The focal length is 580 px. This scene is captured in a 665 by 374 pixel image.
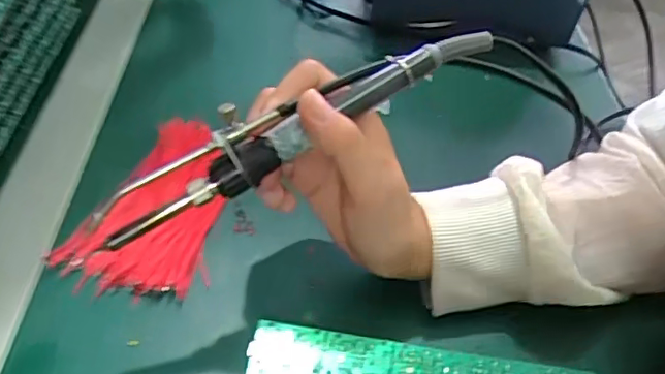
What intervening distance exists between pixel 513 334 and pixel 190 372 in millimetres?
176

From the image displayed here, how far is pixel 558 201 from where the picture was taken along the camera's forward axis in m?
0.32

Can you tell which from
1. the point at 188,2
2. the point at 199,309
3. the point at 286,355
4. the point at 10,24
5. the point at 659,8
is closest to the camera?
the point at 286,355

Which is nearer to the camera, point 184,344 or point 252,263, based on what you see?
point 184,344

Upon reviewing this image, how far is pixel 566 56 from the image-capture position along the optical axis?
49.4 centimetres

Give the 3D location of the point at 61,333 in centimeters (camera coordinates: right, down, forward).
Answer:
(-14.0, 7.5, 29.9)

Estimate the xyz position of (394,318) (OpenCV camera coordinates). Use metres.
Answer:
(0.035, 0.074, 0.325)

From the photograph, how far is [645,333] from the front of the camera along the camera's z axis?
1.078ft

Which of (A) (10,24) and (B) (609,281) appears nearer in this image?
(B) (609,281)

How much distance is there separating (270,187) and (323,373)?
0.311ft

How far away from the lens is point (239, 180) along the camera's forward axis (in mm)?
258

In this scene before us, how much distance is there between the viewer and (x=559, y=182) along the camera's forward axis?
0.33 m

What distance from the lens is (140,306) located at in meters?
0.31

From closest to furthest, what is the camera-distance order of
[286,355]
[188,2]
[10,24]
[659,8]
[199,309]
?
[286,355] < [199,309] < [10,24] < [188,2] < [659,8]

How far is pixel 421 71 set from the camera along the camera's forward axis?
0.897 feet

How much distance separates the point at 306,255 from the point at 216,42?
0.787ft

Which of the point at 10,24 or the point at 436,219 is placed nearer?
the point at 436,219

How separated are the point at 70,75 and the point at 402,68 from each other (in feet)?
0.94

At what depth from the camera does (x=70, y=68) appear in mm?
442

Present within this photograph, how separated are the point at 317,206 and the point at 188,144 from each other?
0.12 metres

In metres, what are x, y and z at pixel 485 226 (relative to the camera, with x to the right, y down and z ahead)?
(0.081, 0.021, 0.307)

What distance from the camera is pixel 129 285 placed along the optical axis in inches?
12.46

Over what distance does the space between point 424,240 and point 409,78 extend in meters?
0.08
